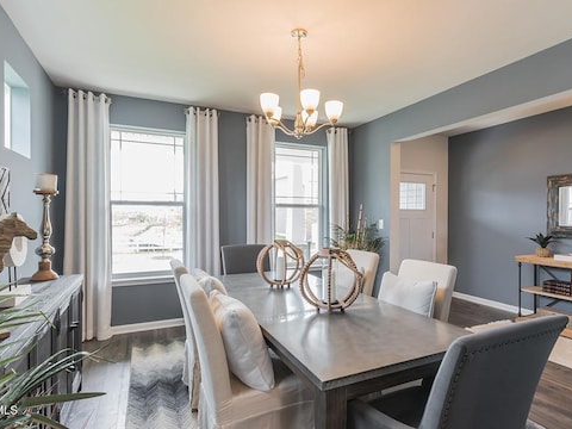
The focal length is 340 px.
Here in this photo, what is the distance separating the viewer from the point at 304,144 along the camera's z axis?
491 cm

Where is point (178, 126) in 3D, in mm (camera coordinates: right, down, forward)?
(-1287, -1051, 4187)

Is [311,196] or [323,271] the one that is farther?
[311,196]

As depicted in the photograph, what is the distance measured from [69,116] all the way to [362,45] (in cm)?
303

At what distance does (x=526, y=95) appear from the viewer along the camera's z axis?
9.22ft

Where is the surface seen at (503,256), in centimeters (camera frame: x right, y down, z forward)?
(306, 59, 471)

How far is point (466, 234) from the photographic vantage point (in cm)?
528

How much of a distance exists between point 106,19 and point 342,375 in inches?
105

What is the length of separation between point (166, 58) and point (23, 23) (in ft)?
3.16

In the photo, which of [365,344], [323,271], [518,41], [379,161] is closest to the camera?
[365,344]

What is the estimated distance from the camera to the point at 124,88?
3.74 m

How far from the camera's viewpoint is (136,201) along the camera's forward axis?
13.4ft

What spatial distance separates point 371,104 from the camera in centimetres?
410

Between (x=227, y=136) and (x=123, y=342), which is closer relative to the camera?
(x=123, y=342)

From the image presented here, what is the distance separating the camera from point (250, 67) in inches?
123

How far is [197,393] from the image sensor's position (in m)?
2.35

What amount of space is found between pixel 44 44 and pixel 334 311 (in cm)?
301

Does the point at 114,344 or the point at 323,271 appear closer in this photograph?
the point at 323,271

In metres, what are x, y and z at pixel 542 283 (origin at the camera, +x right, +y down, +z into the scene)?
(3.16, 0.84, 4.11)

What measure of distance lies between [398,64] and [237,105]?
1.98 metres

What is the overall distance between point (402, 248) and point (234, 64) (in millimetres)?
3716

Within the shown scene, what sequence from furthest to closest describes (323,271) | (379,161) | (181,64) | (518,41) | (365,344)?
(379,161) → (181,64) → (518,41) → (323,271) → (365,344)

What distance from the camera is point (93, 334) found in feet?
12.4
